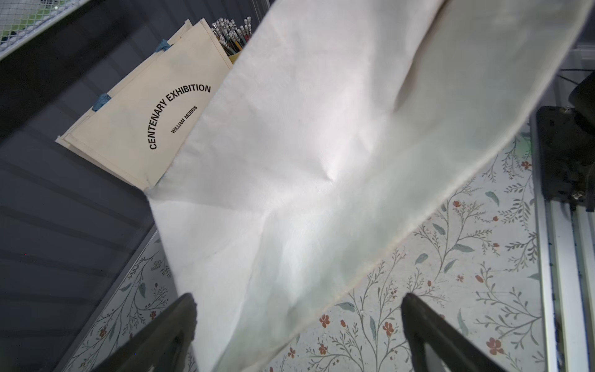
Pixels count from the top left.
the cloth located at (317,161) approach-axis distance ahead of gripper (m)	0.080
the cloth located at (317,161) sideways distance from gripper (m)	0.014 to the right
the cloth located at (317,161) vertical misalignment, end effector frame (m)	0.034 up
